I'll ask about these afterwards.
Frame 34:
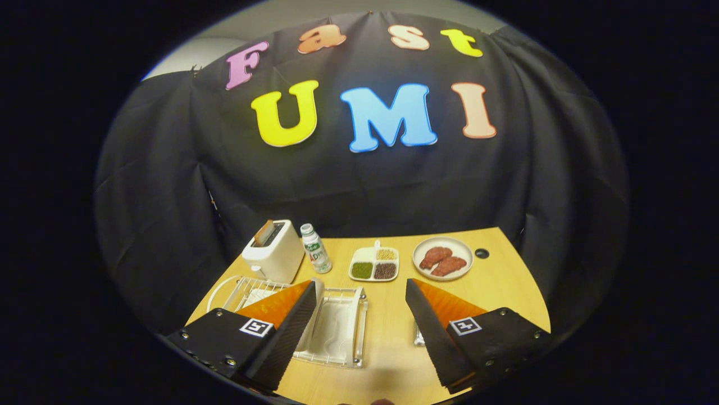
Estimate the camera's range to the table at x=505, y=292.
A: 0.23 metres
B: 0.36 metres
B
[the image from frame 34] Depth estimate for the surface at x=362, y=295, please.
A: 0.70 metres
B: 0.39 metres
B
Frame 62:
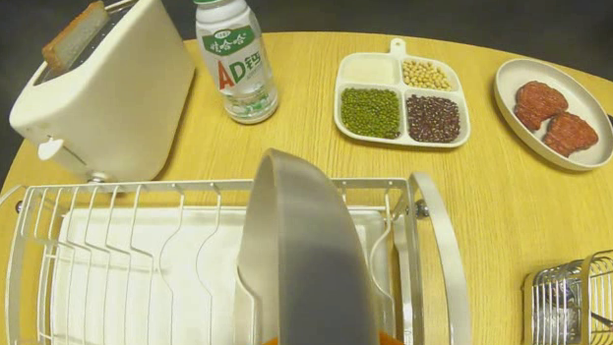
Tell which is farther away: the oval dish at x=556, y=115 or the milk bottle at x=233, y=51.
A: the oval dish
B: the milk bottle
A
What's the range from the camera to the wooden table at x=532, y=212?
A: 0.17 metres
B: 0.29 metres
B
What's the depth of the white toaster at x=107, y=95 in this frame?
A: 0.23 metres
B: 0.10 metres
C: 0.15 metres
A
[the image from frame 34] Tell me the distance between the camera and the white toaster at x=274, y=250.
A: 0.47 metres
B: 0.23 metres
A
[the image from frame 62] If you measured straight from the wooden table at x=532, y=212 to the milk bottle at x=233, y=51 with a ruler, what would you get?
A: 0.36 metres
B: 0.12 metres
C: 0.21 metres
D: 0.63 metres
A
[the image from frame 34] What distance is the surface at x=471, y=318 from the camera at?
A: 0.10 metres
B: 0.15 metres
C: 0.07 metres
C
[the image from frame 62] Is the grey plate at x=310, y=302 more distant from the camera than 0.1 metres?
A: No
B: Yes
A
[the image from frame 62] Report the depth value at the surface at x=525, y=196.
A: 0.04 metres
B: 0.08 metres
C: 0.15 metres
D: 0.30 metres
D
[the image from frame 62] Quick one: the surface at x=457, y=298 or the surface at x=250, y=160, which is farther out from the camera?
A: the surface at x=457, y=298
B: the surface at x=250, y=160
B
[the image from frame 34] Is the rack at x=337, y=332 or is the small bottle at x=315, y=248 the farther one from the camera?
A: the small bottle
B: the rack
A
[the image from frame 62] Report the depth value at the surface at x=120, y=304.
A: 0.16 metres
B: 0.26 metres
B
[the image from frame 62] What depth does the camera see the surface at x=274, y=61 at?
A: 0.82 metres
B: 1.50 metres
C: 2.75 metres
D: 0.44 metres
D
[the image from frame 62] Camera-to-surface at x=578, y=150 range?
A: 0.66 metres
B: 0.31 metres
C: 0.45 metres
B
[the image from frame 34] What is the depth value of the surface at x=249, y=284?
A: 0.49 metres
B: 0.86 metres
A
